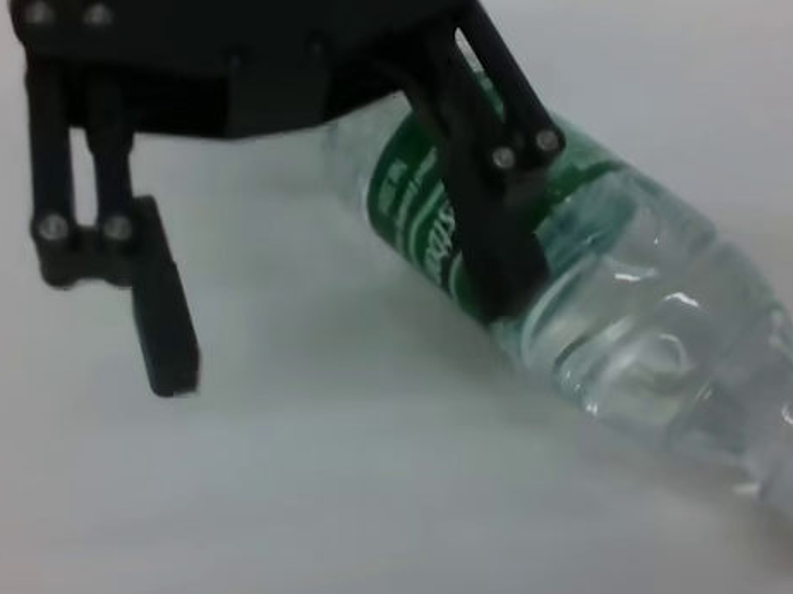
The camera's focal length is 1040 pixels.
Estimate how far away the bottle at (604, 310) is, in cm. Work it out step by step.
Actual span ≈ 5.7 cm
Edges: (552, 385), (681, 201)
Span in pixels = √((681 - 552)² + (385 - 201)²) = 225 px
Distance from the camera = focal length × actual span / span in pixels = 1040 × 5.7 / 225 = 26.3 cm
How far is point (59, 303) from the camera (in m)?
0.32
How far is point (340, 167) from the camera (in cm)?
30.8
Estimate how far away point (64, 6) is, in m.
0.18
